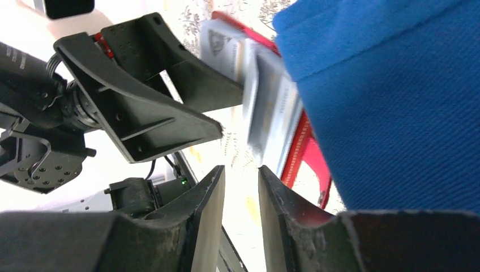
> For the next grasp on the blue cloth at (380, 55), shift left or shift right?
Right, judging by the image.
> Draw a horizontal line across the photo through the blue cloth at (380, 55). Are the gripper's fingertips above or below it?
The gripper's fingertips appear below the blue cloth at (380, 55) in the photo.
